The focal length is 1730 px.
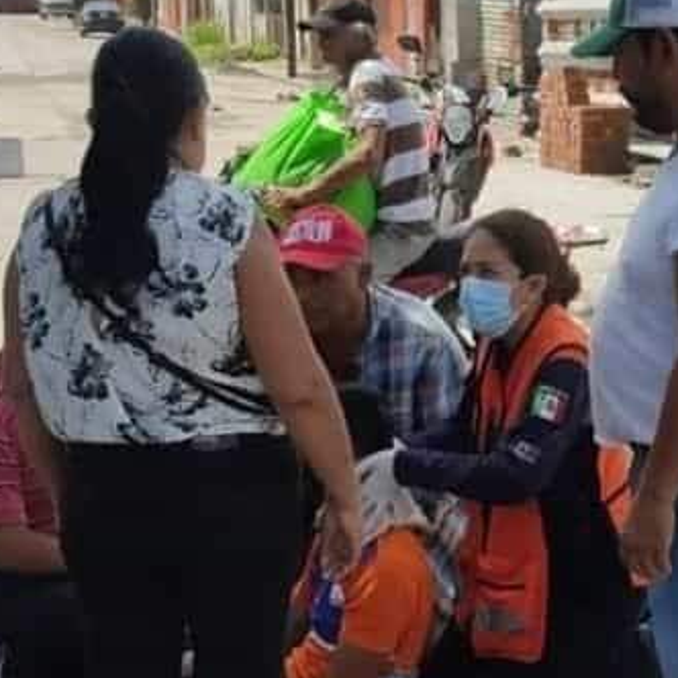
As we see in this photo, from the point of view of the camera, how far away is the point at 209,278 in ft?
8.50

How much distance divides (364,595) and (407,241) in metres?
3.04

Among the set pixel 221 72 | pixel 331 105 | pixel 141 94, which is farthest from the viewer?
pixel 221 72

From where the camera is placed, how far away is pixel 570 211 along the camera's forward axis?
1269cm

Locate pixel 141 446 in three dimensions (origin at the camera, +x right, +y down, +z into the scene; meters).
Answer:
(-0.30, 0.16, 2.64)

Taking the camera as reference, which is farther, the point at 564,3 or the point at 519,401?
the point at 564,3

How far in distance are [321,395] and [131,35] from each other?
622 mm

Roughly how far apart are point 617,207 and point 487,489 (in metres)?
9.53

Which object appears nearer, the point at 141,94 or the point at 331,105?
the point at 141,94

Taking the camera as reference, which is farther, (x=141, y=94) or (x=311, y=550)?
(x=311, y=550)

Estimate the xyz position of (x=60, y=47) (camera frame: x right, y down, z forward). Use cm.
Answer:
(-806, -843, 5073)

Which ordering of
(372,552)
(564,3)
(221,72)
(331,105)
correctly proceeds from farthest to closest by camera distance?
(221,72)
(564,3)
(331,105)
(372,552)

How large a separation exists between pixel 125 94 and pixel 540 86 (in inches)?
564

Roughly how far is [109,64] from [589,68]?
13.0 m

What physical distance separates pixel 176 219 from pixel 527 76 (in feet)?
65.3

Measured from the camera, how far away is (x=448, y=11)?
104 ft

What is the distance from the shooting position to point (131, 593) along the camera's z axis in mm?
2707

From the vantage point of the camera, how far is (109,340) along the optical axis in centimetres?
264

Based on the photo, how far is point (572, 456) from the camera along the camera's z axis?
12.0ft

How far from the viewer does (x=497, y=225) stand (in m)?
3.67

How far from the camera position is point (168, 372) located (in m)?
2.62

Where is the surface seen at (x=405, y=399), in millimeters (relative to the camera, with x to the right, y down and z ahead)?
(155, 141, 4026)

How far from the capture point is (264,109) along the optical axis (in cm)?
2737
